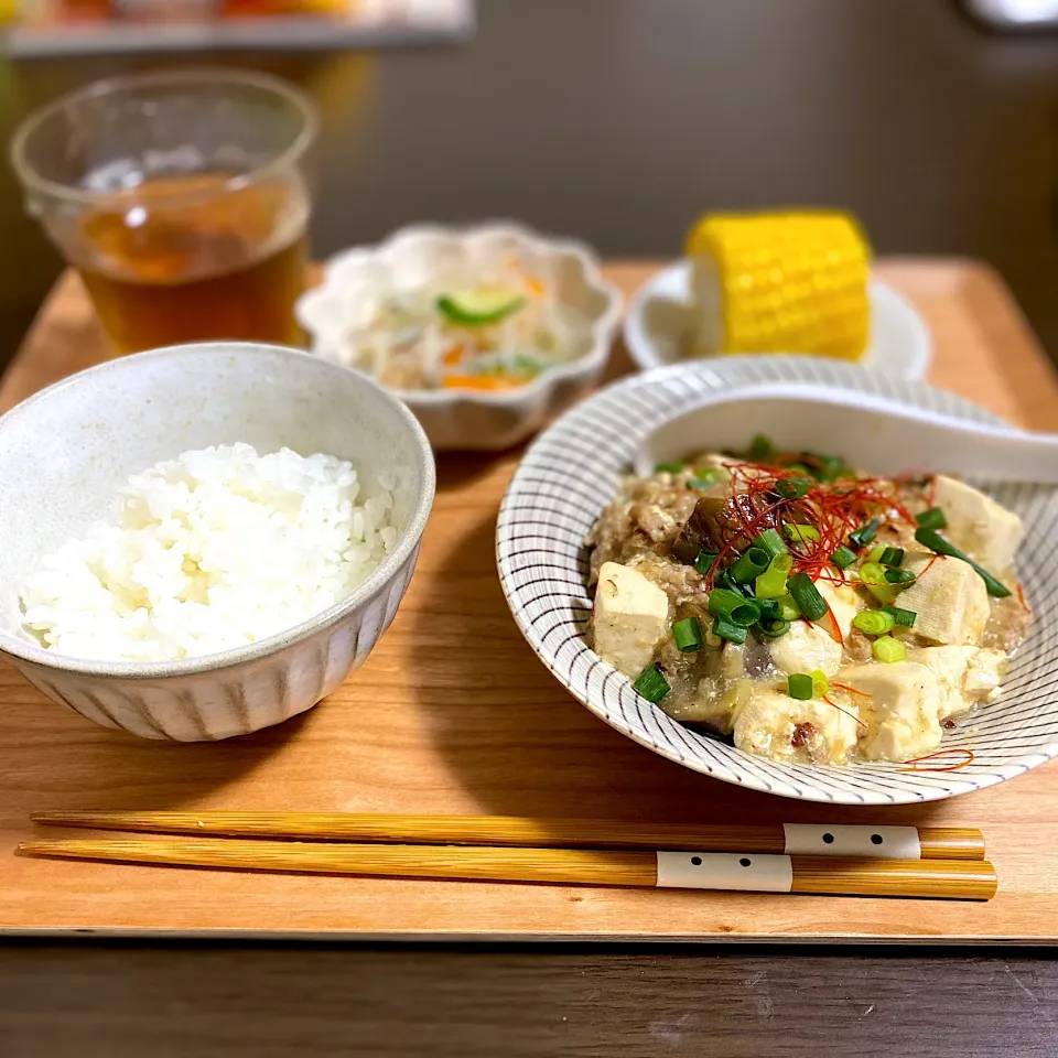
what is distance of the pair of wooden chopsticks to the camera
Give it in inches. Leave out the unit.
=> 13.8
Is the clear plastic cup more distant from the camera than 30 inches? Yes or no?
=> No
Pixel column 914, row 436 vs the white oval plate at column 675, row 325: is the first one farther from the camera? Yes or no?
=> No
